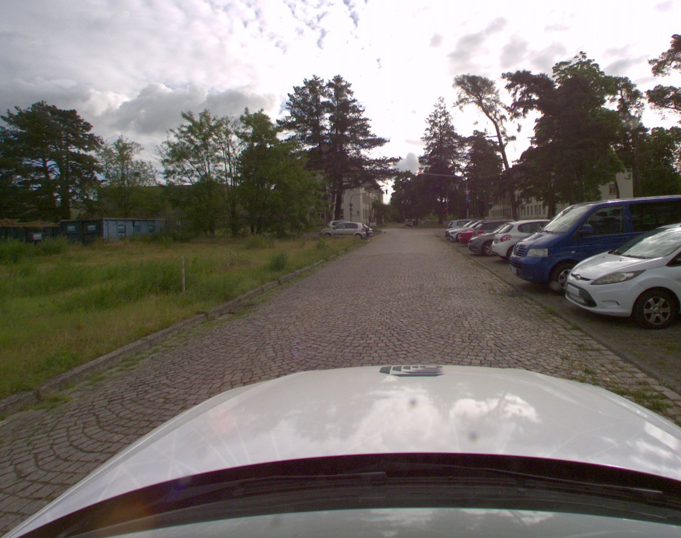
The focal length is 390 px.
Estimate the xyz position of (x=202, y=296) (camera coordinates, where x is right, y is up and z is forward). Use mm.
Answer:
(-2645, -496, 8375)

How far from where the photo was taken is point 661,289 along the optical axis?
16.7ft

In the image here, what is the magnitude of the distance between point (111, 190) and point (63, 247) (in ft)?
135

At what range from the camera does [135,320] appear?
6.72m

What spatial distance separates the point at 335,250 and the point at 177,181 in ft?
53.9

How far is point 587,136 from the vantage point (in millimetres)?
27337

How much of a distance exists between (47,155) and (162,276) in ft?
208

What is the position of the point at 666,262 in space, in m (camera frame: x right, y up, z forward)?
(4.67, 0.05, 4.85)

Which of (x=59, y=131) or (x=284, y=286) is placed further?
(x=59, y=131)

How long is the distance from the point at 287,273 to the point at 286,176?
17555 mm

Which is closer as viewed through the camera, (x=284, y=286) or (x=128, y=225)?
(x=284, y=286)

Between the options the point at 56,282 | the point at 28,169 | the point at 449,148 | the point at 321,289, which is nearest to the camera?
the point at 321,289

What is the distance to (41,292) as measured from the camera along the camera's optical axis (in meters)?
9.66

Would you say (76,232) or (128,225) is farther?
(128,225)

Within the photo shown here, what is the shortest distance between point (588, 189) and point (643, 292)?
41894 mm

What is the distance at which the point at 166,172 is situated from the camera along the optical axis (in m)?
29.4

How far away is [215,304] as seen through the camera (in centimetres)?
804

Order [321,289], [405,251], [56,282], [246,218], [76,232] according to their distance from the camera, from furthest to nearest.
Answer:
[246,218] → [76,232] → [405,251] → [56,282] → [321,289]

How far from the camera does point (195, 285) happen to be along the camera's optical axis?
29.4ft

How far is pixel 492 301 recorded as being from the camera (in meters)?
7.18

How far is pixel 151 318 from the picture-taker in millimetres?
6923

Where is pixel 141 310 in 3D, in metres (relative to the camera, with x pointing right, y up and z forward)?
(-3.32, -0.65, 7.44)

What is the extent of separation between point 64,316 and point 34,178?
6646cm
